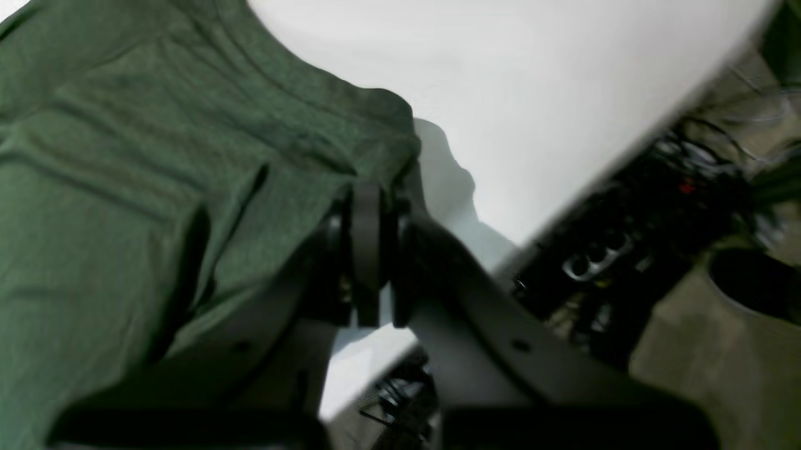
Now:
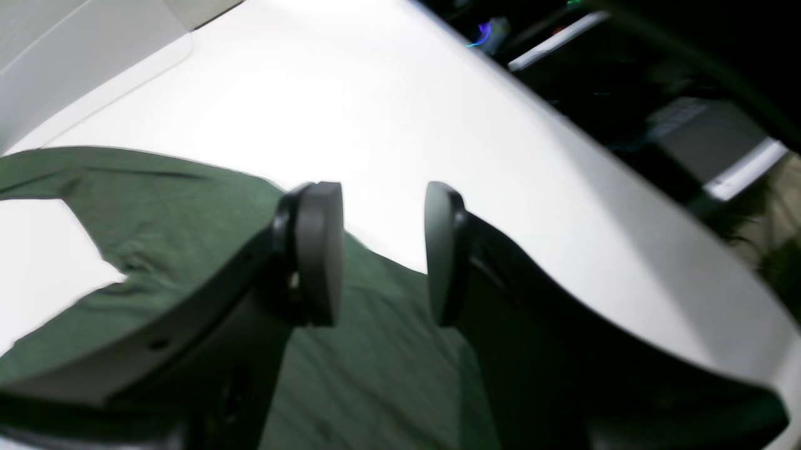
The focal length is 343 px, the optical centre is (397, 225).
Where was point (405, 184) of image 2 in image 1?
out of view
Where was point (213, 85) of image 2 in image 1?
out of view
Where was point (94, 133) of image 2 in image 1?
out of view
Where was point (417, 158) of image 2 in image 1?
out of view
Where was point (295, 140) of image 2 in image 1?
out of view
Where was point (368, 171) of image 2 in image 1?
out of view
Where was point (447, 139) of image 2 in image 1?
out of view
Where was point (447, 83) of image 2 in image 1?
out of view
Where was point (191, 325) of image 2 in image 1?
on the gripper
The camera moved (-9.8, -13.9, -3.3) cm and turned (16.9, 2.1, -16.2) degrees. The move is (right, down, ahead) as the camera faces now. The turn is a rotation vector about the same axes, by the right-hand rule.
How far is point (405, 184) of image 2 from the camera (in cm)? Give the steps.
Same point in image 1: out of view, so can't triangulate
Depth: about 33.7 cm
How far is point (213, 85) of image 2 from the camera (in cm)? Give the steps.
Same point in image 1: out of view, so can't triangulate
Depth: about 46.6 cm
